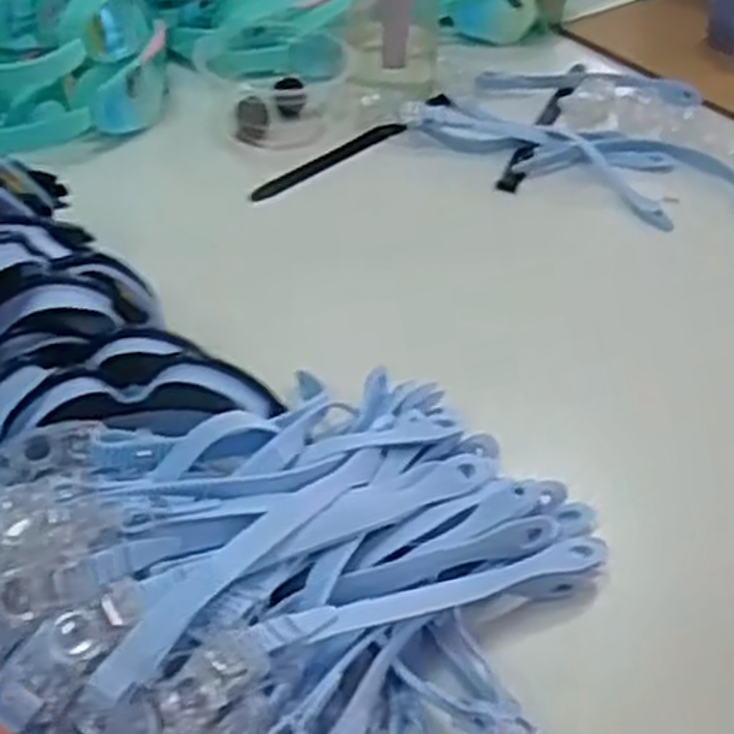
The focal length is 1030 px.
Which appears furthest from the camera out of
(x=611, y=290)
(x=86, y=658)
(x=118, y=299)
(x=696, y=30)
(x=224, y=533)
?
(x=696, y=30)

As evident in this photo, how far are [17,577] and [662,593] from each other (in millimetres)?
426

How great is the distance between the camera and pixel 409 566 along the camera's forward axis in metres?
0.439

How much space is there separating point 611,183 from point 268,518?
0.431 m

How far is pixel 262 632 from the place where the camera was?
36.5 centimetres

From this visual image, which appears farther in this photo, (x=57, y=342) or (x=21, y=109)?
(x=21, y=109)

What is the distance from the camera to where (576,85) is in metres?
0.841

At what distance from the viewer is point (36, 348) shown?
0.473 metres

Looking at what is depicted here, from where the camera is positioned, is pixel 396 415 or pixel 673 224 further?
pixel 673 224

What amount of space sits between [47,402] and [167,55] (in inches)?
16.61

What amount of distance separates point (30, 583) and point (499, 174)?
18.53 inches

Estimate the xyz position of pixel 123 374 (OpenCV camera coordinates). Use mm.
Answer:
(-113, 3, 478)

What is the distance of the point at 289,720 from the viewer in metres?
0.358

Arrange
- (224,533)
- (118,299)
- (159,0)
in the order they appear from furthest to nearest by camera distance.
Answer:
1. (159,0)
2. (118,299)
3. (224,533)

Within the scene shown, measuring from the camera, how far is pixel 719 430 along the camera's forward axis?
635 millimetres

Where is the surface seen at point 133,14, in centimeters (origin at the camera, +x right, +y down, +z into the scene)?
(-16.9, -25.5, 74.2)

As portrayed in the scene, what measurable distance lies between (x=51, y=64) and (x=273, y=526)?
0.435 m

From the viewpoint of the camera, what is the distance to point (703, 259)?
2.237ft

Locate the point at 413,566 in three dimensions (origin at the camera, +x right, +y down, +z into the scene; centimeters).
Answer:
(2.0, 8.5, 44.0)

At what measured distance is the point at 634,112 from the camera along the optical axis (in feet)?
2.630

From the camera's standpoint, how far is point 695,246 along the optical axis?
0.689 metres

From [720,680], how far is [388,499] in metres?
0.296

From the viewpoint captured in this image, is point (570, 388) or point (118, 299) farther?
point (570, 388)
